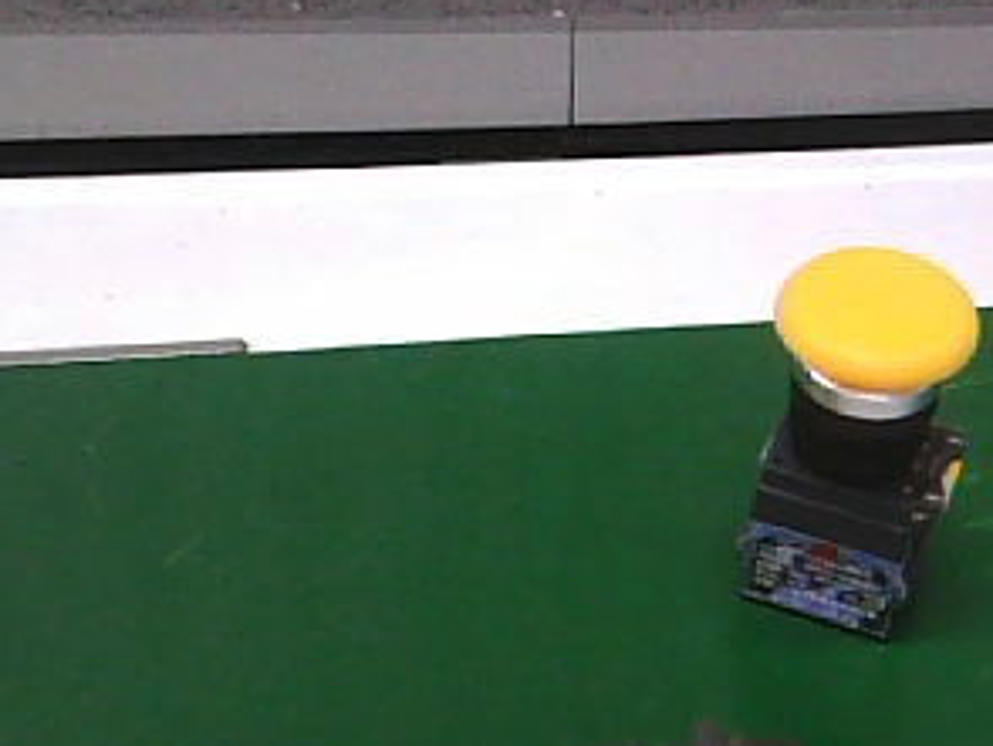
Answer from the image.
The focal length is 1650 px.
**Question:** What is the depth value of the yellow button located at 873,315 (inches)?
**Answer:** 11.8 in.

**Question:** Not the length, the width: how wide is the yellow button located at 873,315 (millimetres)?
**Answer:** 36 mm.

